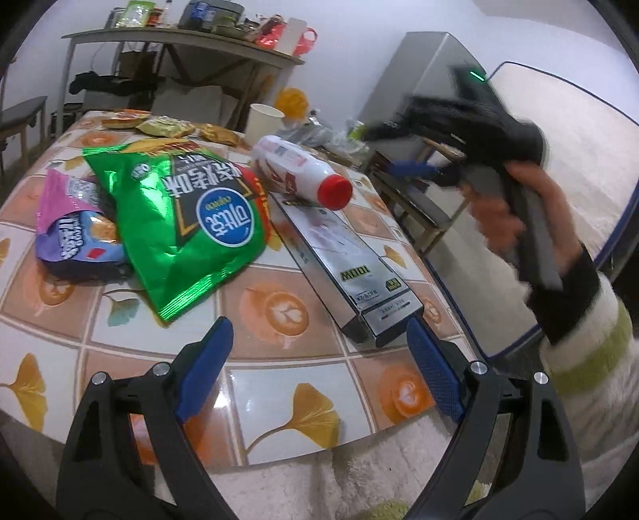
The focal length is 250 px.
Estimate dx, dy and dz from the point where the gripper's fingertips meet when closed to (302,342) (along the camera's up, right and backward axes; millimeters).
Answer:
(-35, -14, -55)

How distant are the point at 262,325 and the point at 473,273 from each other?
1484 mm

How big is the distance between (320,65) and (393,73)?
2.178 ft

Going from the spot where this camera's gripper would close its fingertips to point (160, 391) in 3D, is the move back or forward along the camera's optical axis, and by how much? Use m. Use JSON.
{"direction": "back", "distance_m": 0.072}

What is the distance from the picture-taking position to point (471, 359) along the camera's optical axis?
258 mm

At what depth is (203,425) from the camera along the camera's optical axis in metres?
0.104

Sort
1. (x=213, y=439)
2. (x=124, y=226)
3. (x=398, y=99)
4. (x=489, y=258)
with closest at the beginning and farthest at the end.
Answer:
(x=213, y=439) < (x=124, y=226) < (x=489, y=258) < (x=398, y=99)

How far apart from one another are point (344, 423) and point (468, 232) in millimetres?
1561

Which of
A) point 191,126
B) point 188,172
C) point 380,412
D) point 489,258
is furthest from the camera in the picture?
point 489,258

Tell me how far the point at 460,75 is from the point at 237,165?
0.245 meters

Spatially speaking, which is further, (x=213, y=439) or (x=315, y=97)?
(x=315, y=97)

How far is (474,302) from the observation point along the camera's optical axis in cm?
124.8

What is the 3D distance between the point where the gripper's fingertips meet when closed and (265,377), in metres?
0.064

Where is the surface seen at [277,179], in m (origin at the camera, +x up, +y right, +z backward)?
(0.101, -0.058, -0.315)

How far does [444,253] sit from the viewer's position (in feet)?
4.953

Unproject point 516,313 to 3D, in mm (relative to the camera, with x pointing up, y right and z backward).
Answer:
(-322, 1072, -991)

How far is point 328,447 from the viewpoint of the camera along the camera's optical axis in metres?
0.125

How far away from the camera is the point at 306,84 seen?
6.013 ft

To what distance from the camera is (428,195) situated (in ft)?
5.661

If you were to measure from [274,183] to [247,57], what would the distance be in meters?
0.766

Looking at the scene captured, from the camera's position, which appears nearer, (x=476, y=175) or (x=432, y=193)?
(x=476, y=175)

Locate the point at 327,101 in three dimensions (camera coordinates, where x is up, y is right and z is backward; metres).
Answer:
(1.439, 0.065, -1.976)

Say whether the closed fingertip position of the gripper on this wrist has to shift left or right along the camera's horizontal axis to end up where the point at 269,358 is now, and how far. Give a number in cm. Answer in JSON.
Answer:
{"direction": "left", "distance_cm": 3.6}

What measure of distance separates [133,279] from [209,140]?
36.5 centimetres

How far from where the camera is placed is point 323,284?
230 millimetres

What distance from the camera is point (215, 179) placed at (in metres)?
0.200
